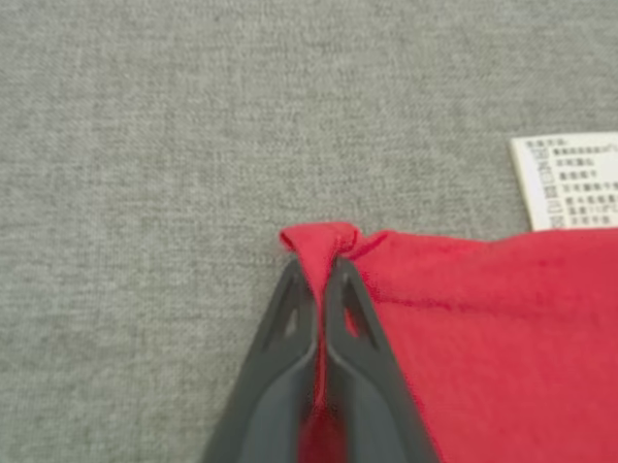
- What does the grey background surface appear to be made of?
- Woven fabric
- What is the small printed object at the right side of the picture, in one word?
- Label
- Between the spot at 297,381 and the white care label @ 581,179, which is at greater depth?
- the white care label @ 581,179
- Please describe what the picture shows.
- The dark jaws of a gripper are positioned at the edge of a piece of red cloth, which has a white printed tag beside it and lies on a grey woven surface.
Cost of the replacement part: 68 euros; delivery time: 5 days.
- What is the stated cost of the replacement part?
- 68 euros
